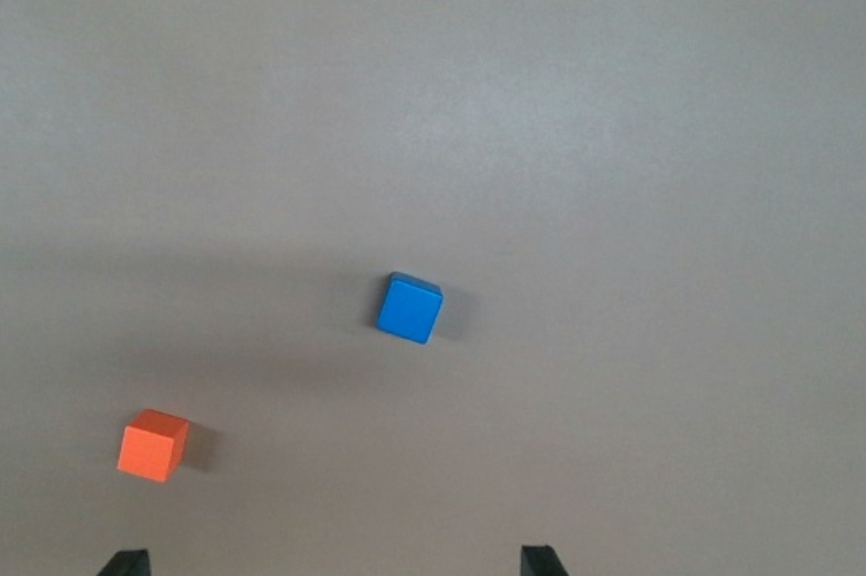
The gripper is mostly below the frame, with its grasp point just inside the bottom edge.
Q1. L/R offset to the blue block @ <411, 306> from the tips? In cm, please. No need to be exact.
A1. The lateral move that lines the hand up with the blue block @ <411, 306> is 5 cm right.

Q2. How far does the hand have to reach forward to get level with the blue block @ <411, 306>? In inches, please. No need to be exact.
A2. To be level with the blue block @ <411, 306>, the gripper must still advance 16 in.

